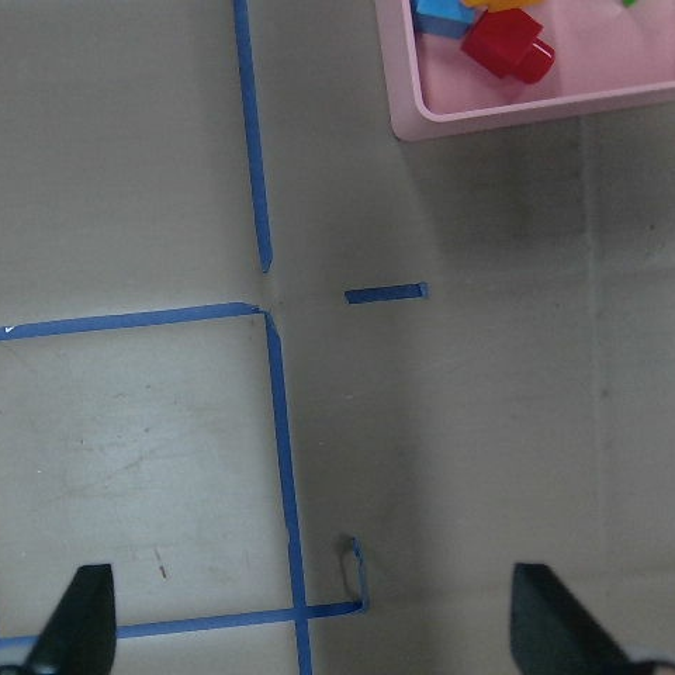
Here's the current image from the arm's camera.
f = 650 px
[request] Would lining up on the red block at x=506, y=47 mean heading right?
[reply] Yep.
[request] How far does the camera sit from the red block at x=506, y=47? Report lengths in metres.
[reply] About 0.440 m.
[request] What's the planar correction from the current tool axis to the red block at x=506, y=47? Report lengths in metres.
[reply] Right by 0.147 m; up by 0.222 m.
